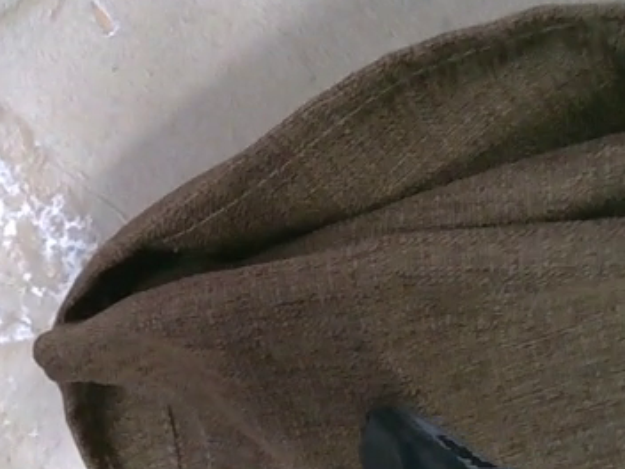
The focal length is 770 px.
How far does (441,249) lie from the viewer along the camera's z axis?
0.150m

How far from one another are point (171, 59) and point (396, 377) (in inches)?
3.80

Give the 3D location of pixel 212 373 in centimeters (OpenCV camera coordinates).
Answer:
(-2.1, 2.9, 15.6)

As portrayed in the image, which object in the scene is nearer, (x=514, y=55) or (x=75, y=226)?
(x=514, y=55)

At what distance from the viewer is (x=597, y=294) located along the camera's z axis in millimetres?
156

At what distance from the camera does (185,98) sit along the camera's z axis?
0.194 meters

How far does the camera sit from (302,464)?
16.8 centimetres

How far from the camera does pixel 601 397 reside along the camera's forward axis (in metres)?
0.162

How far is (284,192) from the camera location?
0.529 feet

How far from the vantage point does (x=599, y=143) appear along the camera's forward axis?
0.154m

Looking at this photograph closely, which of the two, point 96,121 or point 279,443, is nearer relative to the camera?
point 279,443

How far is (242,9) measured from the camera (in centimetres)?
19.2

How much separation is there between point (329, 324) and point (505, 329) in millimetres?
35

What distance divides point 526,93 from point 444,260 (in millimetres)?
38

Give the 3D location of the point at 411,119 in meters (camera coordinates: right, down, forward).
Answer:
(0.019, -0.023, 0.160)

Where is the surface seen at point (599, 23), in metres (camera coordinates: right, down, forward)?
(0.052, -0.038, 0.152)

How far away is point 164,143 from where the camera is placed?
0.195 m

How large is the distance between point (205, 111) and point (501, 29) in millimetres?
75

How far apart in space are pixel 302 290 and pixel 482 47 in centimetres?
5.7

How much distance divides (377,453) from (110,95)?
111 mm

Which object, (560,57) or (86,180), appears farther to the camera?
(86,180)
